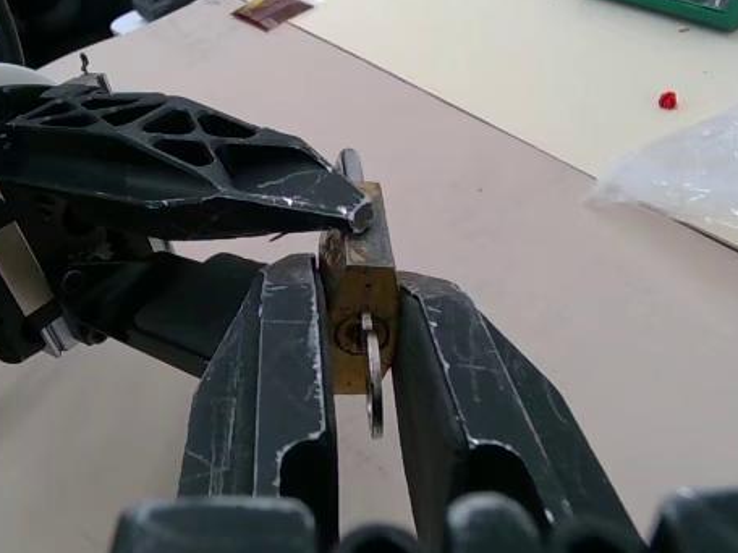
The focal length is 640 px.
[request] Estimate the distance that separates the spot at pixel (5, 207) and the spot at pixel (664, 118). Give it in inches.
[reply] 12.8 in
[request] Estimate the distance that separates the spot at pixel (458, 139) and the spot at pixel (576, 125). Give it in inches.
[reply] 2.4 in
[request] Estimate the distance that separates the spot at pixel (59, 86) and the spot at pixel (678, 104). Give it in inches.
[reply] 12.6 in
